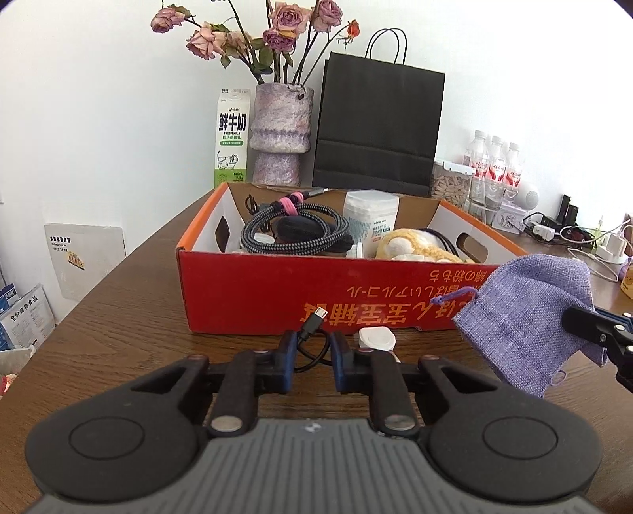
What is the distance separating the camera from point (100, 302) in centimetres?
23.0

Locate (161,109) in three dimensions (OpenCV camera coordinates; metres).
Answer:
(-0.408, -0.415, 0.633)

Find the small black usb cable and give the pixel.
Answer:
[312,322]

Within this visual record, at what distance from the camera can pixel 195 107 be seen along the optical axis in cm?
63.7

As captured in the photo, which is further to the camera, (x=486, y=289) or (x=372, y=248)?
(x=372, y=248)

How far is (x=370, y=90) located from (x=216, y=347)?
572 mm

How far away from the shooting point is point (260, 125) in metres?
0.562

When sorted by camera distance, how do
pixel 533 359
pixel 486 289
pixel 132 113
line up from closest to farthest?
pixel 533 359 < pixel 486 289 < pixel 132 113

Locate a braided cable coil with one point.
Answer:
[292, 233]

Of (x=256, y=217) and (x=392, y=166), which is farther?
(x=392, y=166)

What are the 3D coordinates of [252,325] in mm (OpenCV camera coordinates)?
(-47, 46, 217)

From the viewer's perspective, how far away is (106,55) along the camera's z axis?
536 millimetres

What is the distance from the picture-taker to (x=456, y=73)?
1.907ft

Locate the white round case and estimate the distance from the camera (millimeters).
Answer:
[376, 339], 217 millimeters

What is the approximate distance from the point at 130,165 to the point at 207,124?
26.8 centimetres

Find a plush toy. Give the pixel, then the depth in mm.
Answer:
(411, 246), 280 mm

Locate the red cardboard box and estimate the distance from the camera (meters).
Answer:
(276,292), 0.203 meters

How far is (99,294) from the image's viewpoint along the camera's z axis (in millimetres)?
241

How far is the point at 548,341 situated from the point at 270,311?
7.65 inches

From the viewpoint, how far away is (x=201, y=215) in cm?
24.2

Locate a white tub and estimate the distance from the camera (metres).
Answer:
(370, 215), 0.312 metres

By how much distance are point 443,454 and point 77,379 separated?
226 mm

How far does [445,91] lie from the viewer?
1.992 feet
